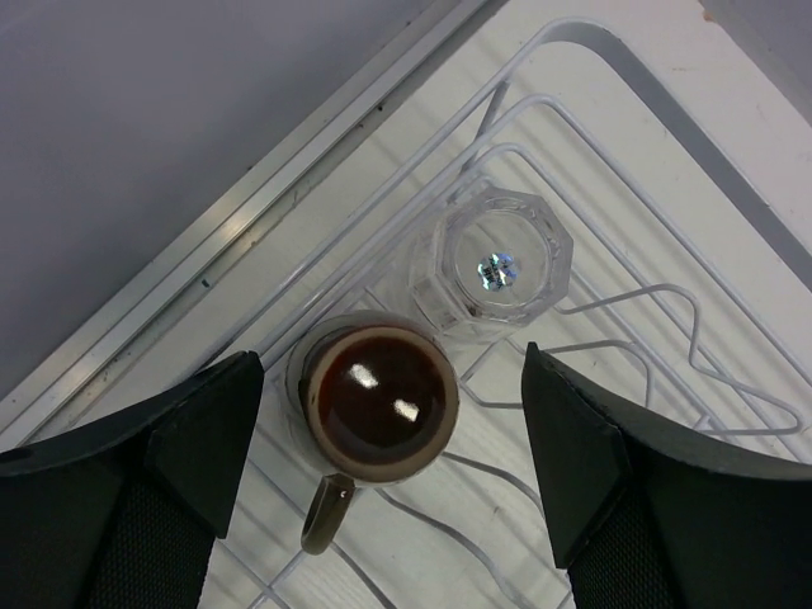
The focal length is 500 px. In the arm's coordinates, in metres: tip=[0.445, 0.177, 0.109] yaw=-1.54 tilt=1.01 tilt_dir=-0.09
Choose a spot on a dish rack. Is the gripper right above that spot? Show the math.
Dish rack: pixel (412, 536)
Going straight down, the gripper lands at: (386, 390)
Offset right in the image ≈ 0.029 m
Offset up in the image ≈ -0.071 m
Image right, in the arm's axes = (cos(yaw), sin(yaw)) = (cos(-1.54), sin(-1.54)) = (0.031, -1.000)
Image up, in the arm's axes = (-sin(yaw), cos(yaw)) = (1.000, 0.031)
Move = offset right × image right + offset up × image up = 0.029 × (0.031, -1.000) + (-0.071) × (1.000, 0.031) = (-0.070, -0.031) m
Goal = tip + move = (0.445, 0.177) + (-0.070, -0.031) = (0.375, 0.146) m
Length of the move = √((-0.070)² + (-0.031)²) = 0.077 m
Lined up (within 0.02 m)? 0.077 ≥ 0.02, so no
